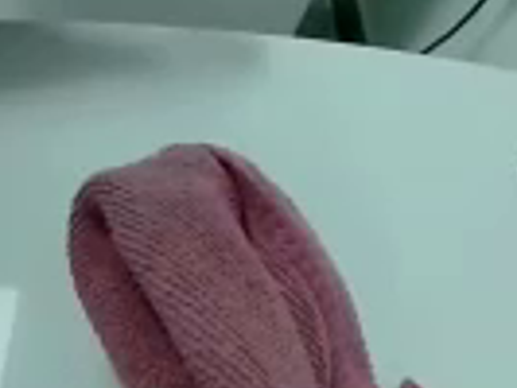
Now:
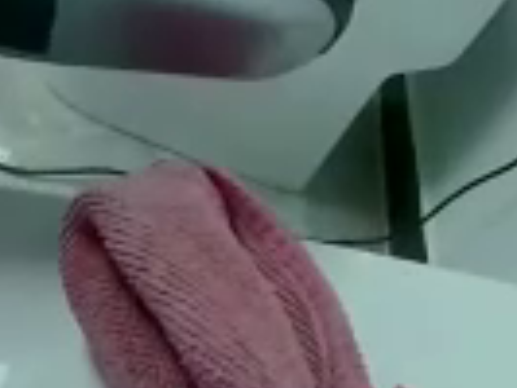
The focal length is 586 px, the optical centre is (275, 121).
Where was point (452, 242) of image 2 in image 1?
hidden
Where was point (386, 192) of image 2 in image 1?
hidden
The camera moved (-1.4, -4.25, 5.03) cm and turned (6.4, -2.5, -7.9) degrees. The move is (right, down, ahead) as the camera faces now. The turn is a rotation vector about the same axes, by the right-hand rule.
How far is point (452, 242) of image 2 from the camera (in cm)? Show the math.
Same point in image 1: hidden, so can't triangulate
Estimated depth ≈ 70.3 cm
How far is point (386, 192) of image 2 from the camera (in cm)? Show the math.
Same point in image 1: hidden, so can't triangulate
Estimated depth ≈ 92.9 cm
